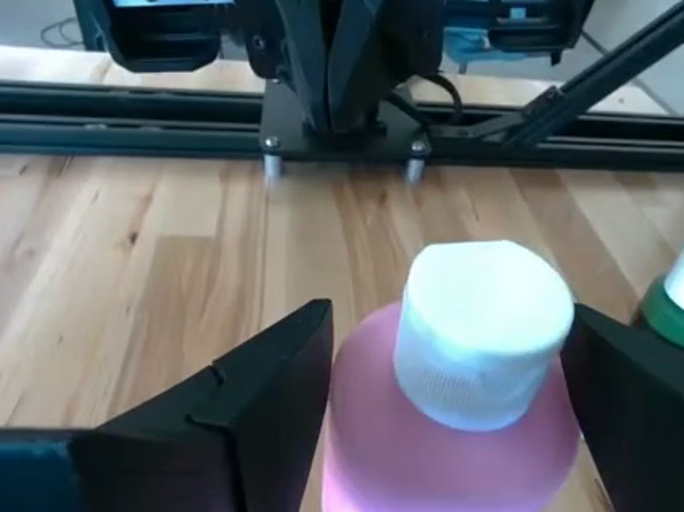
If a waterline drawn on the image rose steadily from its bottom edge, which of the pink bottle at (x=454, y=425) or the white cap at (x=486, y=317) would it reach last?
A. the white cap
B. the pink bottle
A. the white cap
Is the pink bottle at (x=454, y=425) lost if only the left half of the frame is kept?
A. no
B. yes
B. yes
If this image were projected onto a see-through screen, is the white cap at (x=486, y=317) on the left or right for viewers on the projector's side?
A. right
B. left
A. right
Should a planner that only sees the left half of the picture be able to grasp the pink bottle at (x=454, y=425)?
A. yes
B. no
B. no
